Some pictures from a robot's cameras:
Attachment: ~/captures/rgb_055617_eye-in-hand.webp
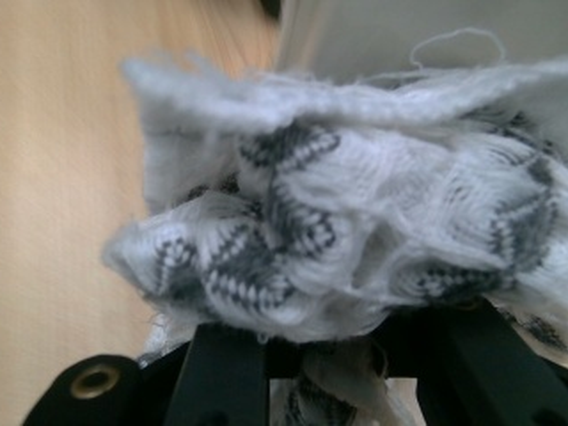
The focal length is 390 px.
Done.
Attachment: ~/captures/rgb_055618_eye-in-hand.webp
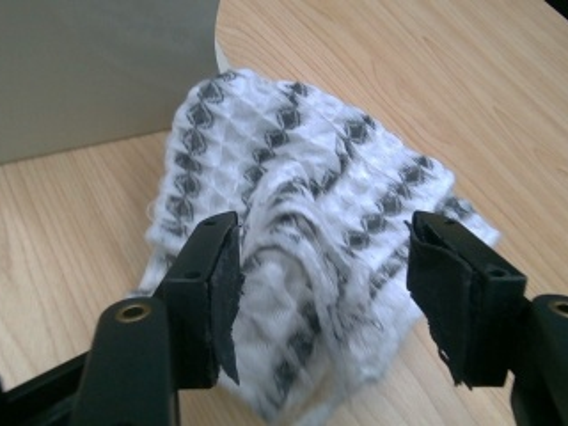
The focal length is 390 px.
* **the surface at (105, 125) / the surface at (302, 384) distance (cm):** 13.8
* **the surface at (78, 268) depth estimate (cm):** 15.2
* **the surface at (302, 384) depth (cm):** 12.5
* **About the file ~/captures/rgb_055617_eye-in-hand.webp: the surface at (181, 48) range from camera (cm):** 18.6
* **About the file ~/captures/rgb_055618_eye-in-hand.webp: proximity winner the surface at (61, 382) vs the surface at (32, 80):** surface at (61, 382)
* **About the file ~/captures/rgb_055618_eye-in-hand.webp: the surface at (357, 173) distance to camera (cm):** 16.7
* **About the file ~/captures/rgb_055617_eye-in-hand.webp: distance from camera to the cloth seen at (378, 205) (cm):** 5.7
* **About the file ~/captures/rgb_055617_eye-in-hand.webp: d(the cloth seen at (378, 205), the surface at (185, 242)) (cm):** 3.2
